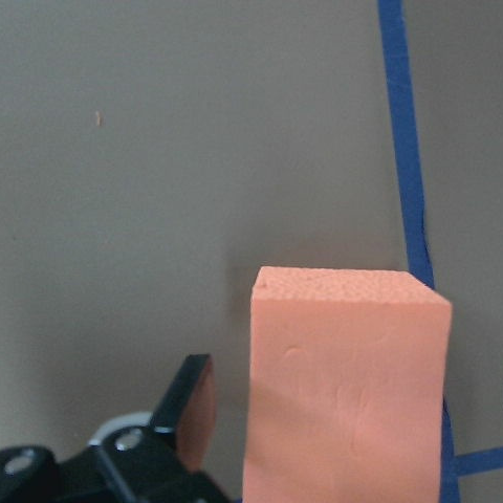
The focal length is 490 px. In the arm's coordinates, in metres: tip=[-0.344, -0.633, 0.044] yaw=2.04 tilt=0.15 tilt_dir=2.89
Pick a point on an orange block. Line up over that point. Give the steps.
Orange block: pixel (349, 345)
Where the gripper would land: (359, 369)
Offset right in the image ≈ -0.005 m
Offset up in the image ≈ 0.013 m
Image right, in the arm's axes = (cos(yaw), sin(yaw)) = (cos(2.04), sin(2.04)) = (-0.452, 0.892)
Image up, in the arm's axes = (-sin(yaw), cos(yaw)) = (-0.892, -0.452)
Move = offset right * image right + offset up * image up = -0.005 * (-0.452, 0.892) + 0.013 * (-0.892, -0.452) = (-0.009, -0.010) m
Target = tip + move = (-0.344, -0.633) + (-0.009, -0.010) = (-0.353, -0.643) m
Length of the move = sqrt((-0.009)^2 + (-0.010)^2) = 0.013 m
Already lined up (within 0.02 m)? 0.013 < 0.02, so yes
